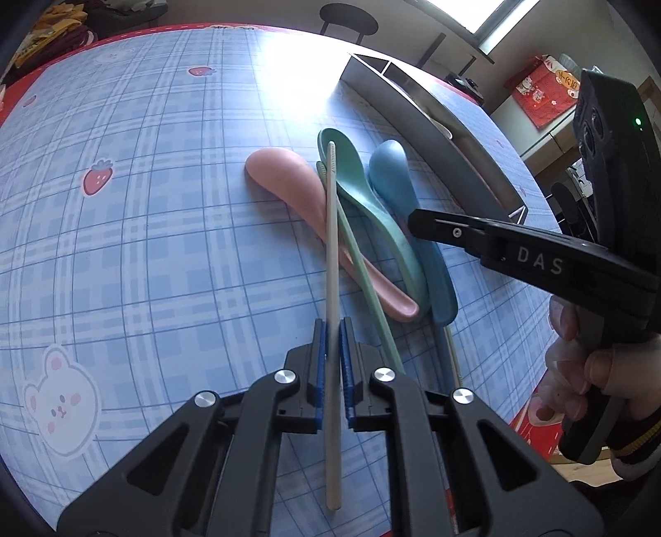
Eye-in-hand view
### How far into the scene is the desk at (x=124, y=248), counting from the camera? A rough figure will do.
roughly 10 centimetres

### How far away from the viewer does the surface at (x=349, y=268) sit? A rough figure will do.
roughly 15 centimetres

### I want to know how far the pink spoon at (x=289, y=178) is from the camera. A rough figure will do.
roughly 14 centimetres

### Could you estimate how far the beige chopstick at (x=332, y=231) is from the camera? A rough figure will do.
roughly 14 centimetres

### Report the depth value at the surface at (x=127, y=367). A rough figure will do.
roughly 8 centimetres

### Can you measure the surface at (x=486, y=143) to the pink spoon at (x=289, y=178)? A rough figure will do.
roughly 47 centimetres

